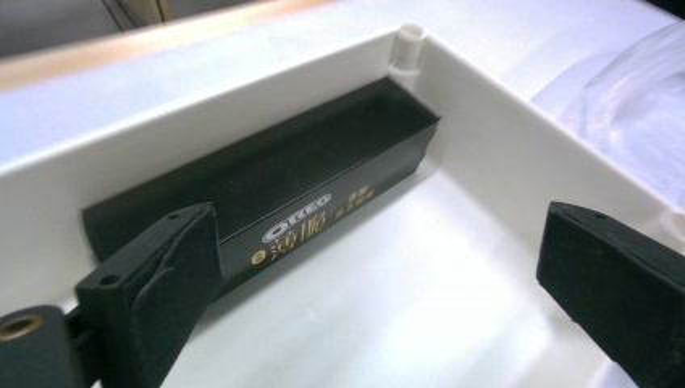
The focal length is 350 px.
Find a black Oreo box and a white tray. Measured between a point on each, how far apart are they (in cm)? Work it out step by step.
Black Oreo box: at (267, 194), depth ≈ 16.8 cm
White tray: at (487, 154), depth ≈ 22.3 cm
Gap in the image plane ≈ 13.0 cm
Depth gap = 22.3 − 16.8 = 5.5 cm
Total distance = √(gap in the image plane² + depth gap²) = √(13.0² + 5.5²) = 14.1 cm
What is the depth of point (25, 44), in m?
1.093
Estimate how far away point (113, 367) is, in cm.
6.1
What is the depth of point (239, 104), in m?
0.175
